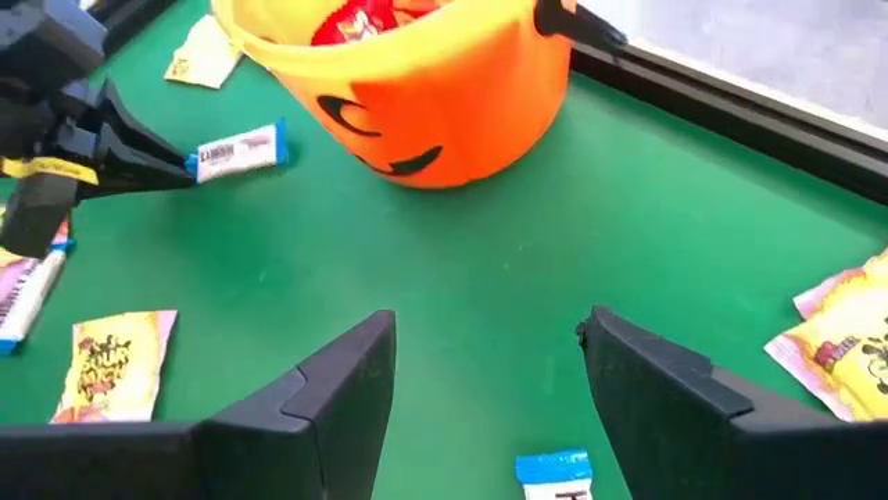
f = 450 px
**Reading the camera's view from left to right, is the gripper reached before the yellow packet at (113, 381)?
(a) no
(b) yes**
(a) no

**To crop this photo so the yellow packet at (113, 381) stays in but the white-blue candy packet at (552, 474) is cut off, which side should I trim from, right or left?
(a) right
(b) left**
(a) right

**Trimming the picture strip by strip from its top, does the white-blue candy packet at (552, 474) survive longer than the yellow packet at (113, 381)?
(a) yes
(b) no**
(a) yes

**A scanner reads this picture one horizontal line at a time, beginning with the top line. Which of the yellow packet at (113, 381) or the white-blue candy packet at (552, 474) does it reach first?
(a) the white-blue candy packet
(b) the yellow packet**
(b) the yellow packet

